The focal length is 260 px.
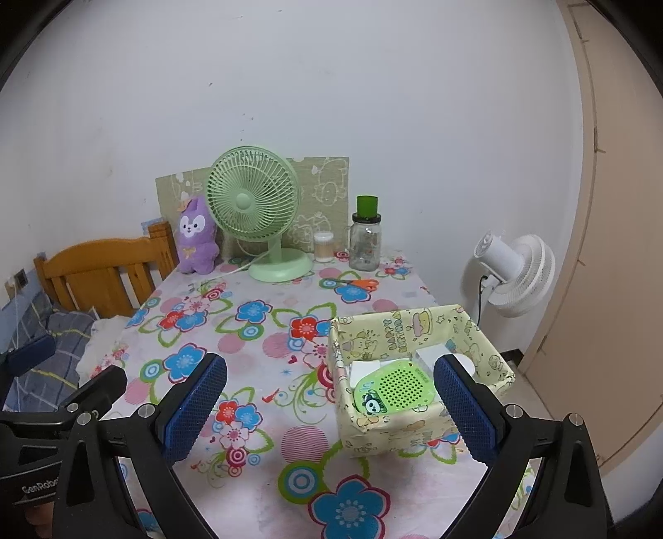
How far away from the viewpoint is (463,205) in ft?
2.390

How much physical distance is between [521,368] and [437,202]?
1.146 metres

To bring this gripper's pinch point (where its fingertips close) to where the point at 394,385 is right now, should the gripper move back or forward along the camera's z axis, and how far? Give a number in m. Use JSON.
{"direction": "forward", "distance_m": 0.139}

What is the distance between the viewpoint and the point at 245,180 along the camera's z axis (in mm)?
455

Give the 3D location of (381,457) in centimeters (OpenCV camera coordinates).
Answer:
(6.0, 20.3, 24.4)

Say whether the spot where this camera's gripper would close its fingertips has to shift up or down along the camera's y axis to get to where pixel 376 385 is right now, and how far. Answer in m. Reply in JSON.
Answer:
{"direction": "down", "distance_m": 0.078}

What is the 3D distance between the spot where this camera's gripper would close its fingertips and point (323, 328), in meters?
0.332

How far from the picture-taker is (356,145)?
62.9 cm

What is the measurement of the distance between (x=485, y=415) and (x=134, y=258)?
0.953 m

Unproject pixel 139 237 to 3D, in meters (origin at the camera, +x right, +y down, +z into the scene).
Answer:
(-0.649, -0.159, 0.684)

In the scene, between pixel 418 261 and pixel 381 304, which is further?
pixel 418 261

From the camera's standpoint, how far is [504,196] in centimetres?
71.1

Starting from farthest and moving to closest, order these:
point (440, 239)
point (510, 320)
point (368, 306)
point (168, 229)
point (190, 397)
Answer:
point (510, 320)
point (440, 239)
point (168, 229)
point (368, 306)
point (190, 397)

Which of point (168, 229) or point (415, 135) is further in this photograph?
point (168, 229)

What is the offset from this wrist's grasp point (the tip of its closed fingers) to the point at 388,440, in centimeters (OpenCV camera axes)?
(5.8, 12.0, 8.8)

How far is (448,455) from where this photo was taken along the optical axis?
23.5 centimetres

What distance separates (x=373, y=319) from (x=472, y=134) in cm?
70.5

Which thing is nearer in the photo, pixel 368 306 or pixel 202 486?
pixel 202 486

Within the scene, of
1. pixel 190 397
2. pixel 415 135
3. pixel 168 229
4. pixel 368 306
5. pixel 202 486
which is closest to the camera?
pixel 190 397

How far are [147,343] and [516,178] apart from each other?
1177 millimetres

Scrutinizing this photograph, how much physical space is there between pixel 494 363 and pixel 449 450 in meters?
0.120

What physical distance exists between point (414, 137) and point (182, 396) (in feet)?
2.544

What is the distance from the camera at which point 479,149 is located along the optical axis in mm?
633

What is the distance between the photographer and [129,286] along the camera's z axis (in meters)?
0.754

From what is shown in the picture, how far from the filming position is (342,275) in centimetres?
63.6

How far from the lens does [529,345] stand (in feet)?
3.482

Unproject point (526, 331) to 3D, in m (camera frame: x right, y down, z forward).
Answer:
(1.072, 0.257, 1.073)
